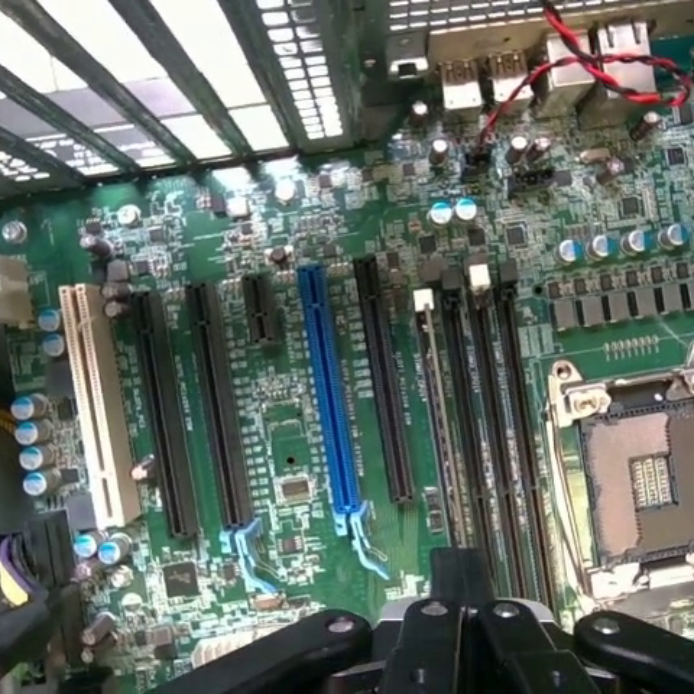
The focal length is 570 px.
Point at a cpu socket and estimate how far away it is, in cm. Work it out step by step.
Location: (658, 483)
Edges: (633, 374), (669, 604)
Size in pixels = sqrt((669 - 633)^2 + (604 - 374)^2) = 233 px
Actual size: about 8.8 cm
Distance from the camera = focal length * actual size / size in pixels = 570 * 8.8 / 233 = 21.5 cm
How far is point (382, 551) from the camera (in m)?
0.217
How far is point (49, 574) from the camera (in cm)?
19.6
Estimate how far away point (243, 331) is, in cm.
21.4
